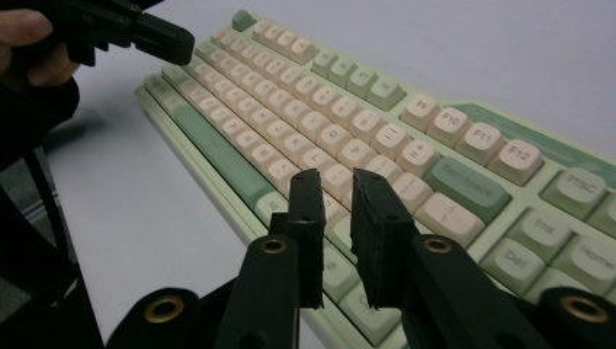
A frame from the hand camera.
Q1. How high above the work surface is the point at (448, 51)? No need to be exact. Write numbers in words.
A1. zero millimetres

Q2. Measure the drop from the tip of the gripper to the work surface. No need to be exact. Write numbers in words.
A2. seventy-six millimetres

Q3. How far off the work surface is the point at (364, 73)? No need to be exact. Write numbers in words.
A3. thirty-nine millimetres

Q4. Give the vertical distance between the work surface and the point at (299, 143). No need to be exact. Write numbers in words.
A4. thirty millimetres

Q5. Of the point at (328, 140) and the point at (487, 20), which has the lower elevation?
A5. the point at (487, 20)

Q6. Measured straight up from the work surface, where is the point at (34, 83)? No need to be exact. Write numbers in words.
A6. sixty-three millimetres

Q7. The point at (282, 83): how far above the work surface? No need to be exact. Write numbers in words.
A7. thirty-one millimetres

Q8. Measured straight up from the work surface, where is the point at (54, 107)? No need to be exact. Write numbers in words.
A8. thirty-seven millimetres

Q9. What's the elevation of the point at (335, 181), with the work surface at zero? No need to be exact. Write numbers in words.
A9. thirty millimetres

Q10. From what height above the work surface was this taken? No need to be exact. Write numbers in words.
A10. one hundred sixty-nine millimetres

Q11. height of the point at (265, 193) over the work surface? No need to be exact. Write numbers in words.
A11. twenty-seven millimetres

